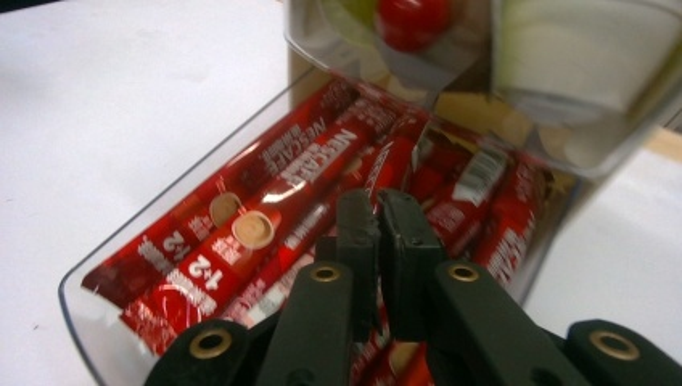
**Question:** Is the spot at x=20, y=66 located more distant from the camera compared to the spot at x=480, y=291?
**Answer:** yes

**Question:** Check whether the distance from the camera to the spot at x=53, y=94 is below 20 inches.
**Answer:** yes

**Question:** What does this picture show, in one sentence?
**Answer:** A black gripper is poised over a clear bin packed with red stick-shaped coffee sachets.

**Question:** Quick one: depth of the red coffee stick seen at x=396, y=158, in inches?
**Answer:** 5.1 inches

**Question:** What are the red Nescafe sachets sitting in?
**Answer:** A clear plastic bin

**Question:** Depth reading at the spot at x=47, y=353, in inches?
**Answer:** 5.9 inches

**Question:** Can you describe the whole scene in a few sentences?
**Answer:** A clear plastic bin full of slim red Nescafe sachets sits on a white surface, with black gripper fingers reaching in over it. Above it is another clear container holding a shiny round red object, a greenish item and something whitish. The upper part of the picture is somewhat blurry.

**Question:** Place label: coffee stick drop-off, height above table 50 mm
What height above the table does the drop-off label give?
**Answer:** The label gives a height of 50 mm above the table.

